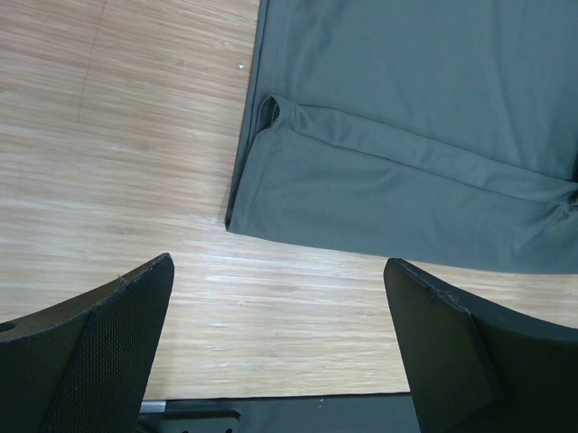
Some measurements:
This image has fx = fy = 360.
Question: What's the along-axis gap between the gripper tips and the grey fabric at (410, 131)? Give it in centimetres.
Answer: 19.9 centimetres

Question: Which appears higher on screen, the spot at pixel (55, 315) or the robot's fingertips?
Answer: the robot's fingertips

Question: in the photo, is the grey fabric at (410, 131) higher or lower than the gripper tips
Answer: higher

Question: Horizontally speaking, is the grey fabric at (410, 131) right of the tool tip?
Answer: yes

